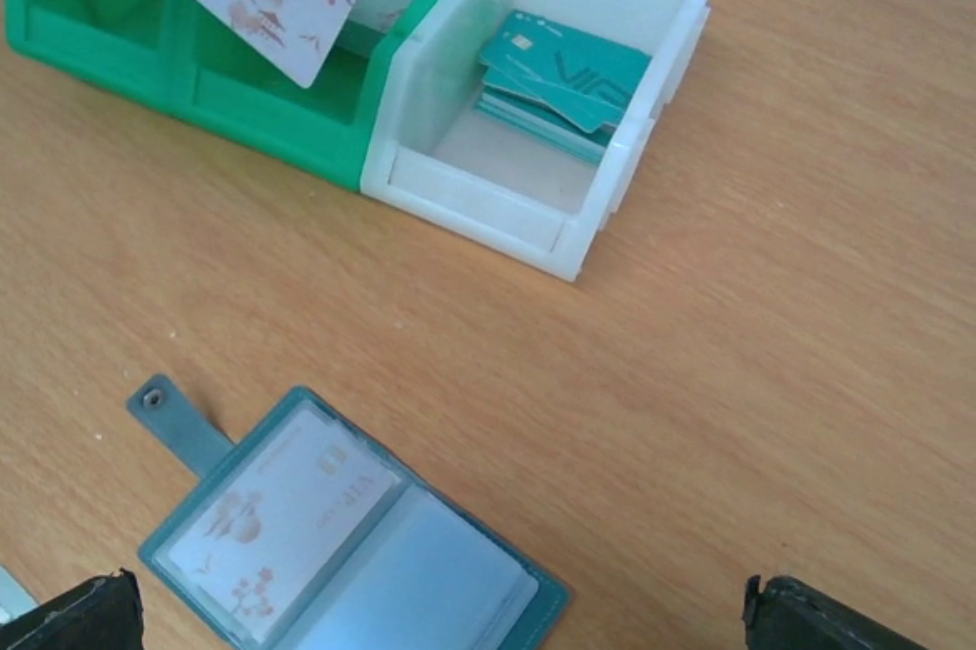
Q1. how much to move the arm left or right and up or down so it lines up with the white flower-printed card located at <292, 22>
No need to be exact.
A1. left 56 mm, then up 86 mm

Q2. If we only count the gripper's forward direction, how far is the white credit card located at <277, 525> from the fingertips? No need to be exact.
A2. ~154 mm

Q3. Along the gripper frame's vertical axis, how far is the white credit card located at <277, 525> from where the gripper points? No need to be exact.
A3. down 106 mm

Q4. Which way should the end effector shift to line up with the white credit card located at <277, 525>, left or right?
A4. left

